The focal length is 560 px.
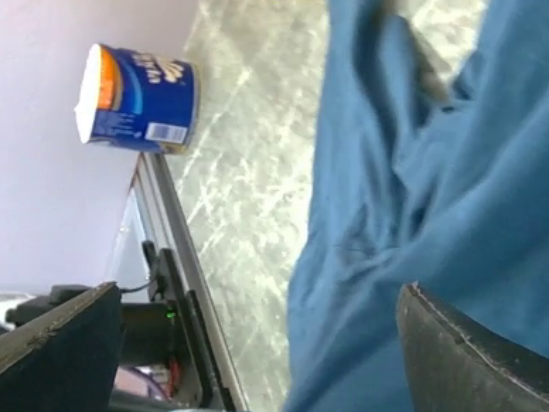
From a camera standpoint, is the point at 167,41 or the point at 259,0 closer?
the point at 259,0

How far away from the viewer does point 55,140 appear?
72.3 cm

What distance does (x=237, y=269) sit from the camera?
461 millimetres

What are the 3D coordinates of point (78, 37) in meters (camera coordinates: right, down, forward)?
(-0.228, -0.195, 0.654)

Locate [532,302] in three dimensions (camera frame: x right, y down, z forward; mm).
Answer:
(90, 34, 192)

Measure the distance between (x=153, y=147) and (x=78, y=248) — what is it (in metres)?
0.32

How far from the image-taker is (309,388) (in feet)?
0.60

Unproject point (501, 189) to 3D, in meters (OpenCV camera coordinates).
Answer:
(0.074, -0.005, 0.181)

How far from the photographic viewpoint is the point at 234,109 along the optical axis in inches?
19.73

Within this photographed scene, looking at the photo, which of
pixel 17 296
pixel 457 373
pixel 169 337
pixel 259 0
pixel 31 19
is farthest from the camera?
pixel 17 296

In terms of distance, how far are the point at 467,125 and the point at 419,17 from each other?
0.11 metres

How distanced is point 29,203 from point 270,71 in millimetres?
476

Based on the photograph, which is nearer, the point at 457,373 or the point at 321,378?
the point at 457,373

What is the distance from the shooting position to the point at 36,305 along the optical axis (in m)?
0.47

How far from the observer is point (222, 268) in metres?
0.49

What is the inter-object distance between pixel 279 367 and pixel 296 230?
9.6 centimetres

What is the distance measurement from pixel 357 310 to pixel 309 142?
0.20m

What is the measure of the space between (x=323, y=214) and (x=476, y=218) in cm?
16.3

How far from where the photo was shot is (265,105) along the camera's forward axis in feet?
1.46

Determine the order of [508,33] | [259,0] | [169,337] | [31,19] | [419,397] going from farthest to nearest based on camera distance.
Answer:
[31,19], [169,337], [259,0], [508,33], [419,397]

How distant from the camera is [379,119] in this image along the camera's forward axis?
28.9cm

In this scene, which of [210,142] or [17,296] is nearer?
[210,142]

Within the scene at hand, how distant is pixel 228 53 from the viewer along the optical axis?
0.53 m
